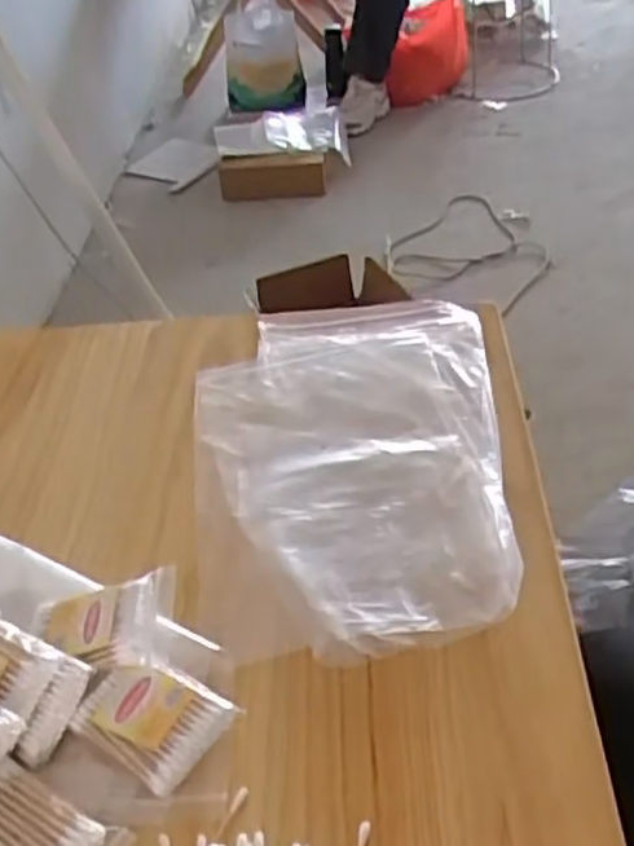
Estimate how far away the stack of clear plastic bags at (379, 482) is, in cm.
62.8
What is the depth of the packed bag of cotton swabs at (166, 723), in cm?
48.3
